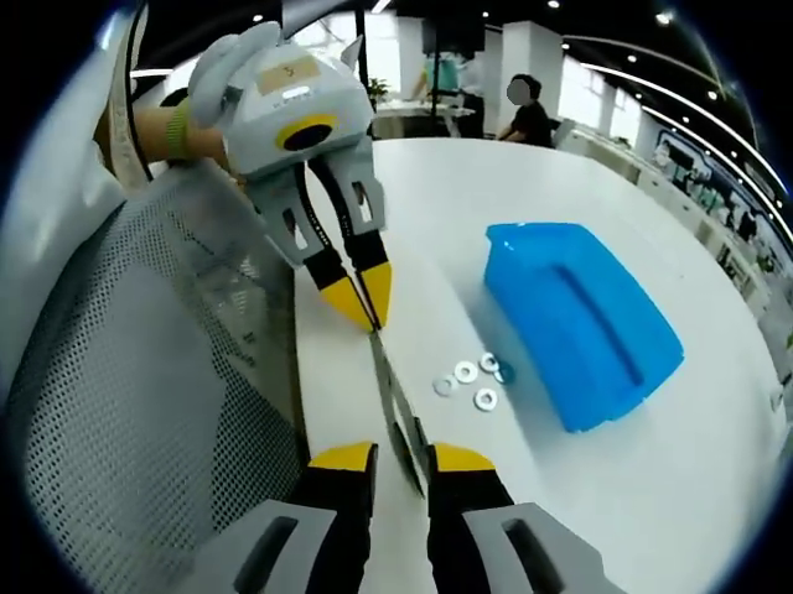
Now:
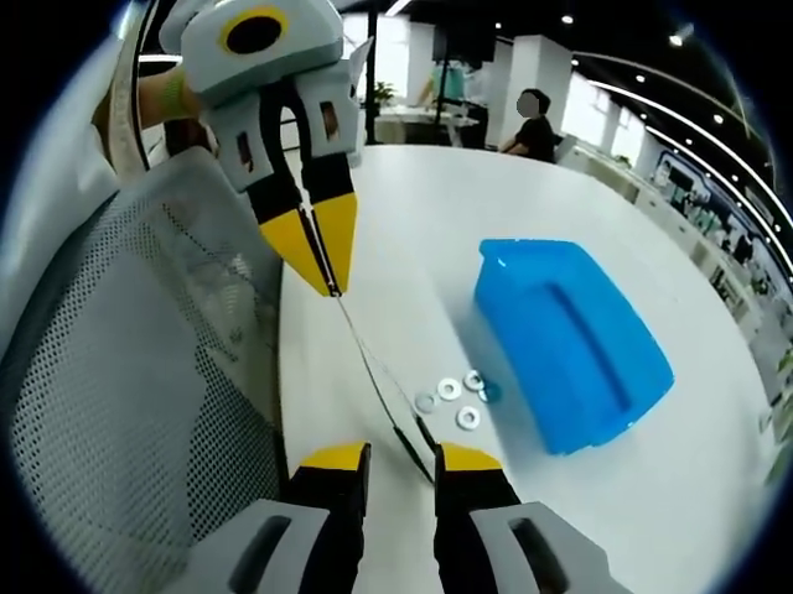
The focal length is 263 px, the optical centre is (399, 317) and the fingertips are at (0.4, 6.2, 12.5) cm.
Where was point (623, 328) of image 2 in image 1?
[631, 305]
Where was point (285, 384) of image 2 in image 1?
[304, 385]
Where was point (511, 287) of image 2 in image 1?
[519, 270]
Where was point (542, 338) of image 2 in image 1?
[552, 315]
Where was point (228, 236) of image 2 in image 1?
[234, 239]
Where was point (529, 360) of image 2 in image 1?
[542, 339]
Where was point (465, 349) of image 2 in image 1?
[479, 333]
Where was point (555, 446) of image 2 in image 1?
[571, 424]
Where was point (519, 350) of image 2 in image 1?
[531, 330]
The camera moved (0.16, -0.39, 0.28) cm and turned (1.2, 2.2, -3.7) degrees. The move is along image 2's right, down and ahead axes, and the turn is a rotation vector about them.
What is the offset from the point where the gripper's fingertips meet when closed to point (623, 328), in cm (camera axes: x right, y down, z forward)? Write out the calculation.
In image 1: (631, 305)
Lens distortion: too large to triangulate
Depth: about 16.4 cm
Right of the camera: about 19.1 cm
Down from the camera: about 0.9 cm
From the fingertips = (right, down, depth) - fingertips = (19.1, 0.9, 16.4) - (0.4, 6.2, 12.5) = (18.7, -5.3, 3.9) cm
Is that point where the fingertips would close? no
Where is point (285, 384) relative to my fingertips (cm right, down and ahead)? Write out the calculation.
In image 1: (304, 385)
Lens distortion: small
With the camera's turn undone = (304, 385) rotated by (-1.2, -2.2, 3.7) degrees = (287, 385)
Parallax in x = 287 - 285 = 2 px, too small to triangulate
Depth: about 16.4 cm
Right of the camera: about -7.8 cm
Down from the camera: about 4.5 cm
From the fingertips = (right, down, depth) - fingertips = (-7.8, 4.5, 16.4) - (0.4, 6.2, 12.5) = (-8.2, -1.7, 3.9) cm
Is that point where the fingertips would close? no
